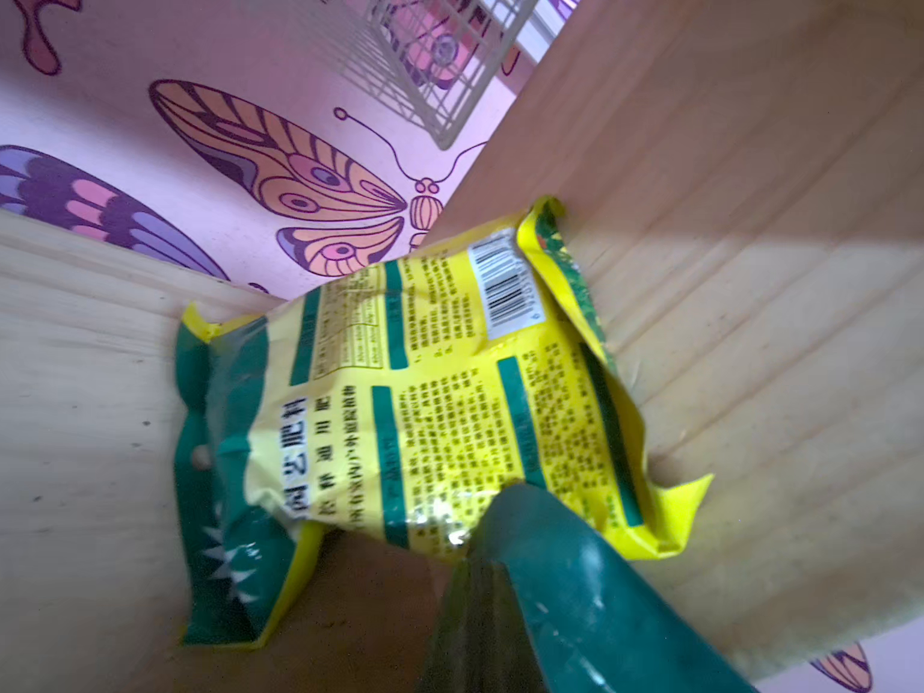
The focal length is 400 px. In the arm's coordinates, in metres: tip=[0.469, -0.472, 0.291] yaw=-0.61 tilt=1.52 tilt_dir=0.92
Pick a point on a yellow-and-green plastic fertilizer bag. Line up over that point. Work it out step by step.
Yellow-and-green plastic fertilizer bag: pixel (422, 387)
Spot straight below the gripper: (364, 677)
Offset right in the picture: about -0.030 m (as if seen from straight overhead; perspective puts the point's pixel right of the landing spot)
Offset up in the picture: about 0.039 m
Picture right, in the arm's axes = (cos(yaw), sin(yaw)) = (cos(-0.61), sin(-0.61)) = (0.820, -0.573)
Picture up, in the arm's axes = (-sin(yaw), cos(yaw)) = (0.573, 0.820)
Move = offset right * picture right + offset up * picture up = -0.030 * (0.820, -0.573) + 0.039 * (0.573, 0.820) = (-0.002, 0.049) m
Target = tip + move = (0.469, -0.472) + (-0.002, 0.049) = (0.467, -0.423) m
Length of the move = sqrt((-0.002)^2 + 0.049^2) = 0.049 m
Lined up to begin with (within 0.02 m)? 0.049 >= 0.02, so no
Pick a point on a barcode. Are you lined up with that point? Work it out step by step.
Barcode: pixel (506, 281)
Spot straight below the gripper: (364, 677)
Offset right in the picture: about -0.023 m (as if seen from straight overhead; perspective puts the point's pixel right of the landing spot)
Offset up in the picture: about 0.061 m
Picture right, in the arm's axes = (cos(yaw), sin(yaw)) = (cos(-0.61), sin(-0.61)) = (0.820, -0.573)
Picture up, in the arm's axes = (-sin(yaw), cos(yaw)) = (0.573, 0.820)
Move = offset right * picture right + offset up * picture up = -0.023 * (0.820, -0.573) + 0.061 * (0.573, 0.820) = (0.016, 0.063) m
Target = tip + move = (0.469, -0.472) + (0.016, 0.063) = (0.485, -0.409) m
Length of the move = sqrt(0.016^2 + 0.063^2) = 0.065 m
Lined up (within 0.02 m)? 0.065 >= 0.02, so no
